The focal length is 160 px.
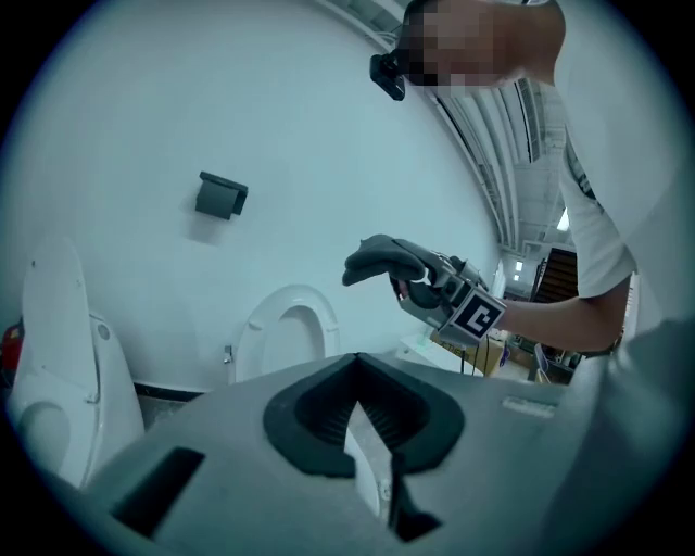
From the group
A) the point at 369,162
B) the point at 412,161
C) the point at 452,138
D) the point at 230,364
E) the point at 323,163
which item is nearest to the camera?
the point at 230,364

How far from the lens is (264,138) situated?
1.780 feet

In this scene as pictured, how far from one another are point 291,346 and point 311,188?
70.2 cm

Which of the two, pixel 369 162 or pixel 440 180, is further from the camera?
pixel 440 180

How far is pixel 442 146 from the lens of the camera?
1172 mm

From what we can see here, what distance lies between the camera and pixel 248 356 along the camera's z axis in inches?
15.75

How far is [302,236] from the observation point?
76.6cm

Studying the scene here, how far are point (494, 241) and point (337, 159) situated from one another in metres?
3.31

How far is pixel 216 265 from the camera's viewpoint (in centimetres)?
58.1

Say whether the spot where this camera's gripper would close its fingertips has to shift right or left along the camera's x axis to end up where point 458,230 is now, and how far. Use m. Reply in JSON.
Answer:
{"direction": "right", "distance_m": 1.178}

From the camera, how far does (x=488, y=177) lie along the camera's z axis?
65.21 inches

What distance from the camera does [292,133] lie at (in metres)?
0.60

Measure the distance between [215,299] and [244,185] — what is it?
510 millimetres

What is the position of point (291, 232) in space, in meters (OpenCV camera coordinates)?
(-0.283, -0.203, 0.734)

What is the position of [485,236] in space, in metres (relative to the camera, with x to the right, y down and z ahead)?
(2.147, -0.634, 2.155)

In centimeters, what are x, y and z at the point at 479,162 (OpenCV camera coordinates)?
(162.6, -144.7, 151.6)

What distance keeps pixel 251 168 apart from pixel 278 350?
0.73 metres

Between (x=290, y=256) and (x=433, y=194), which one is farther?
(x=433, y=194)

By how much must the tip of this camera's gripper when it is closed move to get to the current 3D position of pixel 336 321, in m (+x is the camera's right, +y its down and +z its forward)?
(-0.066, 0.121, 0.492)

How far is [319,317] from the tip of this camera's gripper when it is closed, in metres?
0.47

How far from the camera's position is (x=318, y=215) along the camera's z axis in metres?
0.78

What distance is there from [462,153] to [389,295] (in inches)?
71.34

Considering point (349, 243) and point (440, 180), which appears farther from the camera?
point (440, 180)

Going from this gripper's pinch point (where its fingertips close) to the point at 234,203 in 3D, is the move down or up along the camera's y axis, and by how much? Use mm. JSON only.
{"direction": "up", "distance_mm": 318}

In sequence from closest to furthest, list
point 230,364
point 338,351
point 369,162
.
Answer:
point 230,364 → point 338,351 → point 369,162

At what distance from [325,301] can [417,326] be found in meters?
1.28

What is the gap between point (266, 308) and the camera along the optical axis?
0.45 meters
